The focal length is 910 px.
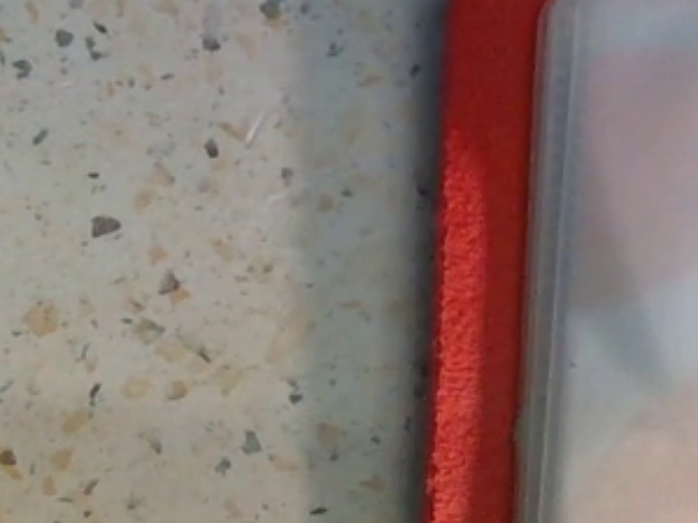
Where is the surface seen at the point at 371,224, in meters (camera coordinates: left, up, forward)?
(-0.002, 0.004, 0.100)

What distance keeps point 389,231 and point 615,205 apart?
0.025m

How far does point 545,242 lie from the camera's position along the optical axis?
100 millimetres

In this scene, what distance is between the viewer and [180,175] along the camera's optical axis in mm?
94

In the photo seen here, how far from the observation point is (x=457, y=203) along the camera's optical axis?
0.322 ft

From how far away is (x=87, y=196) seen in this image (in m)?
0.092

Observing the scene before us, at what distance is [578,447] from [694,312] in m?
0.020

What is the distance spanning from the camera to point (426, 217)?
0.101 metres

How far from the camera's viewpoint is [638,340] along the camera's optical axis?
4.07 inches

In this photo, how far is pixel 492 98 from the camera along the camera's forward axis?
9.7 cm

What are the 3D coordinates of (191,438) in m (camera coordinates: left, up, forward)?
(0.017, -0.019, 0.100)

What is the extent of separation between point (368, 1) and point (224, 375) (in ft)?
0.142

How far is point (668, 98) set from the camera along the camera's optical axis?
9.7cm

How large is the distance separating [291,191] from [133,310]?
0.021 m

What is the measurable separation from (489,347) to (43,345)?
1.88 inches

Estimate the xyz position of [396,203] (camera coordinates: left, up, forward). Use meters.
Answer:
(-0.005, 0.007, 0.100)

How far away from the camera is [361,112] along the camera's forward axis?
9.7 cm
